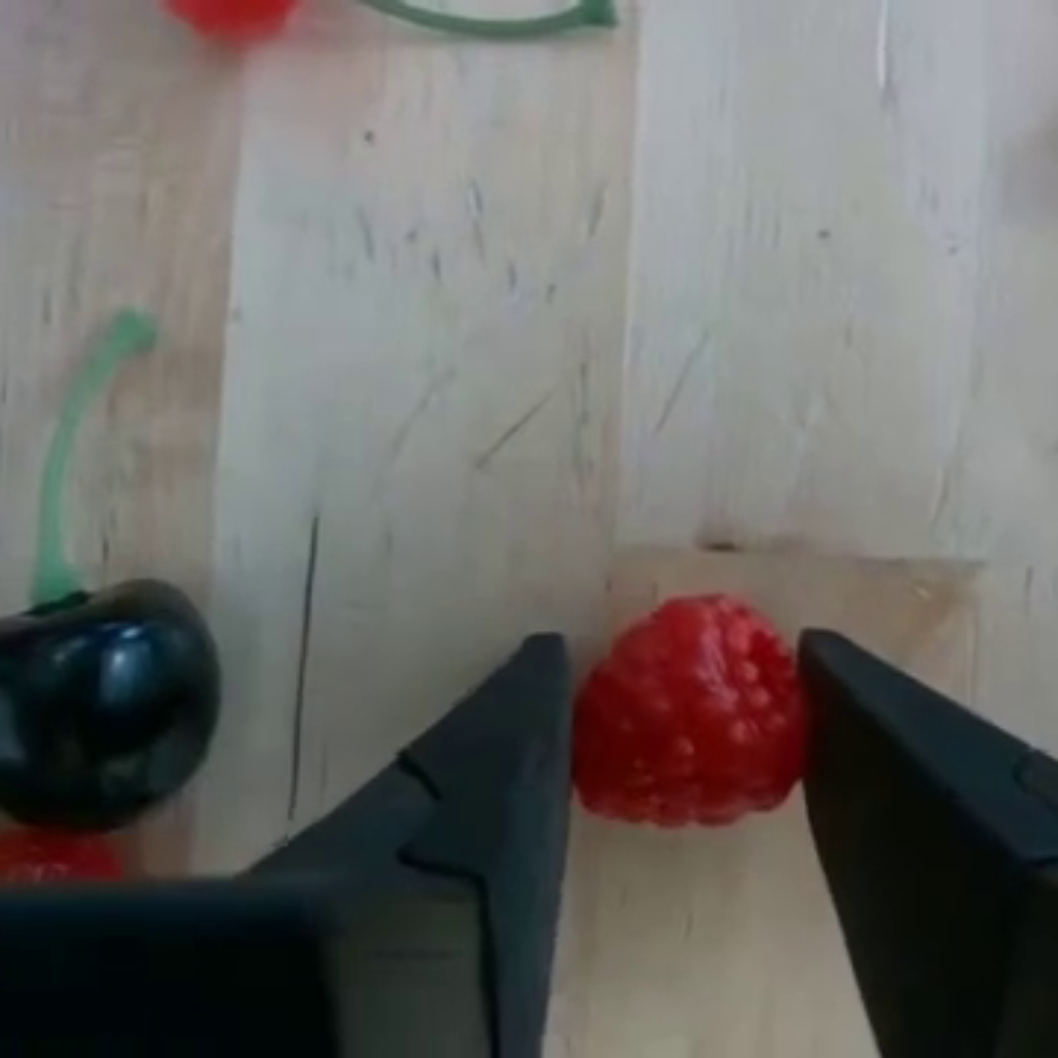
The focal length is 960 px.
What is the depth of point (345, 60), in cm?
11.1
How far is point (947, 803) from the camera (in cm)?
7.3
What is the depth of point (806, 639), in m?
0.108
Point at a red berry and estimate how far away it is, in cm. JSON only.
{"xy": [692, 724], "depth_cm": 9.7}
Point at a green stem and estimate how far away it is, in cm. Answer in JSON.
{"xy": [130, 336], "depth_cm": 10.9}
